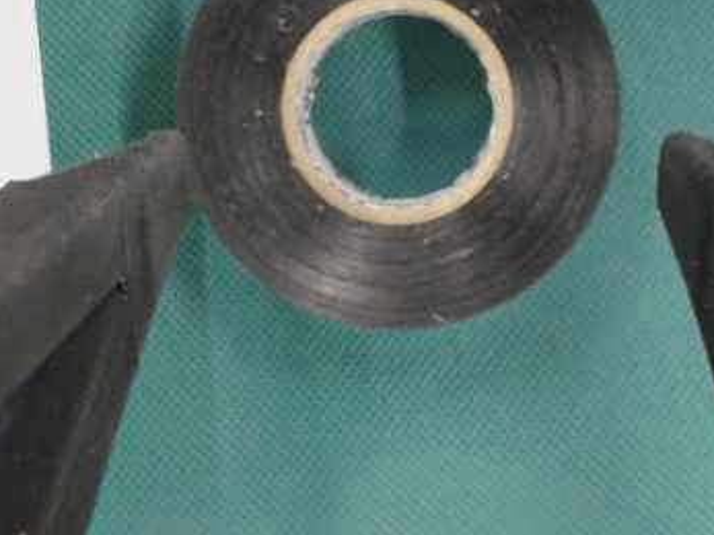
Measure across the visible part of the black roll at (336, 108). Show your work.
True size ≈ 6.9 cm
Opposite edges: (180, 108), (618, 108)
Size in the image = 618 - 180 = 438 px
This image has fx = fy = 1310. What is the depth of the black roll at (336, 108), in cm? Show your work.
Depth = focal length · true size / size in the image = 1310 · 6.9 / 438 = 20.6 cm
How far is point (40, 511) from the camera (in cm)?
12.6
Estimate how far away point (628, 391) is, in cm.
22.3
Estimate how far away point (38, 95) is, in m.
0.185
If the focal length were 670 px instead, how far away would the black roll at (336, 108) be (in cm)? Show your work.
Depth = focal length · true size / size in the image = 670 · 6.9 / 438 = 10.6 cm
